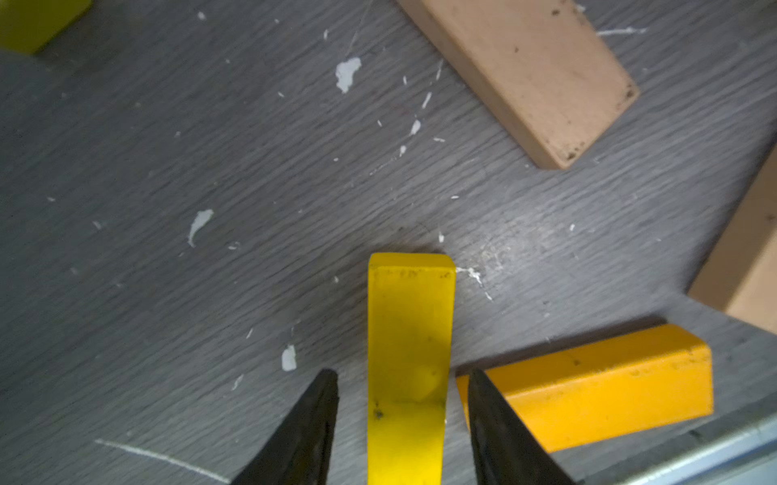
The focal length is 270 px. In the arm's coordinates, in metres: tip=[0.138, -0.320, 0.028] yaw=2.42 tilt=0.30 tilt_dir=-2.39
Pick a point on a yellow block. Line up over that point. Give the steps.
Yellow block: at (410, 336)
Where the gripper would land: (395, 384)
Gap right in the picture ≈ 0.005 m
Gap up in the picture ≈ 0.017 m
Picture right, in the arm's axes = (cos(yaw), sin(yaw)) = (cos(2.42), sin(2.42)) = (-0.751, 0.661)
Picture up, in the arm's axes = (-sin(yaw), cos(yaw)) = (-0.661, -0.751)
Move = gap right × picture right + gap up × picture up = 0.005 × (-0.751, 0.661) + 0.017 × (-0.661, -0.751) = (-0.015, -0.009) m
Target = tip + move = (0.138, -0.320) + (-0.015, -0.009) = (0.123, -0.329) m
Distance to move = √((-0.015)² + (-0.009)²) = 0.017 m
Lined up before the move (within 0.02 m)? 0.017 < 0.02, so yes
